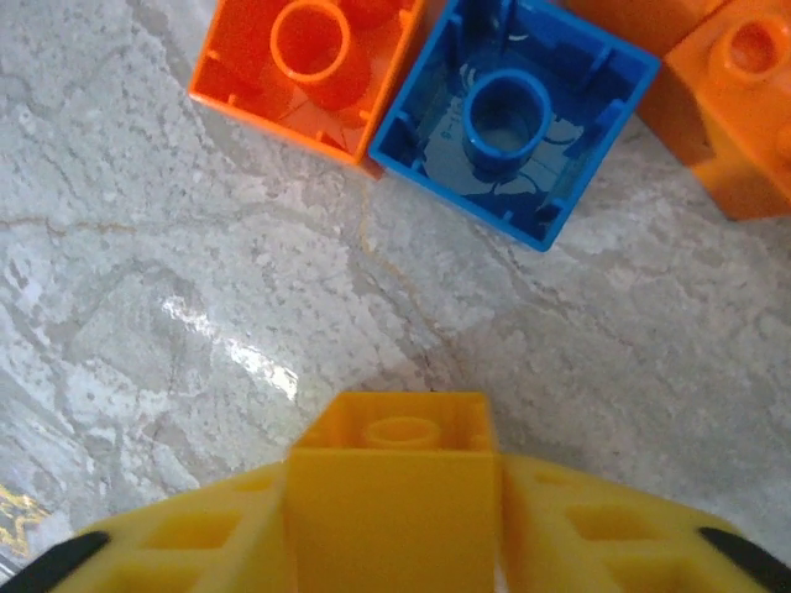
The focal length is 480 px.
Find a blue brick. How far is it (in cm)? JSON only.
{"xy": [514, 101], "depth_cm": 8.0}
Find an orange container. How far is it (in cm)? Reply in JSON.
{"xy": [344, 46], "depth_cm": 7.6}
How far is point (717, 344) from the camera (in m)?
0.092
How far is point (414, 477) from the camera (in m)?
0.074
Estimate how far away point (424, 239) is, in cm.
9.8
